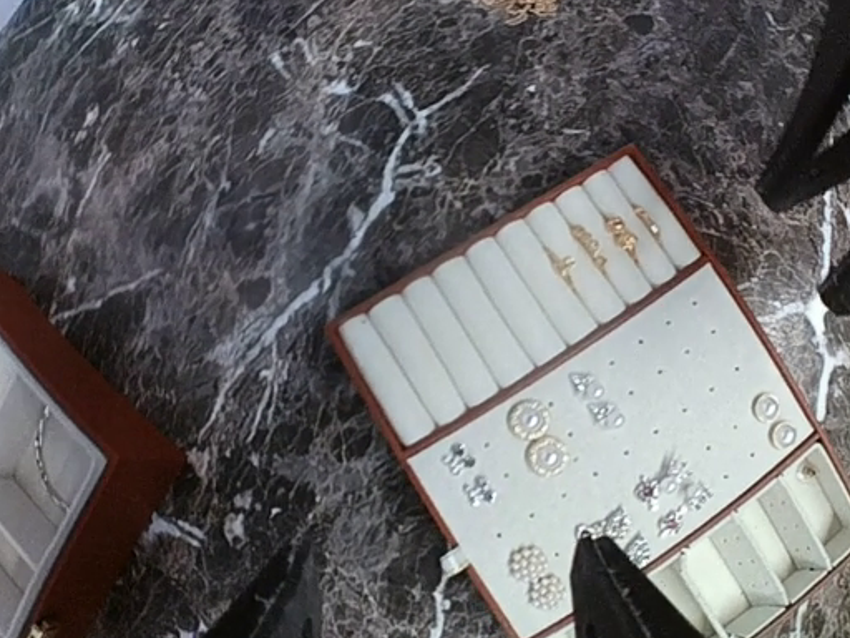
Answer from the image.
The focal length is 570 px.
Q: If the arm must stay on the far side of the jewelry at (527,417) from the sparkly silvery stud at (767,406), which side of the jewelry should it be on, left or right? Format: JSON
A: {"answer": "left"}
Q: From the camera's perspective, is 'to the right of the sparkly silvery stud' a wrong description of where the jewelry is? Format: JSON
A: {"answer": "yes"}
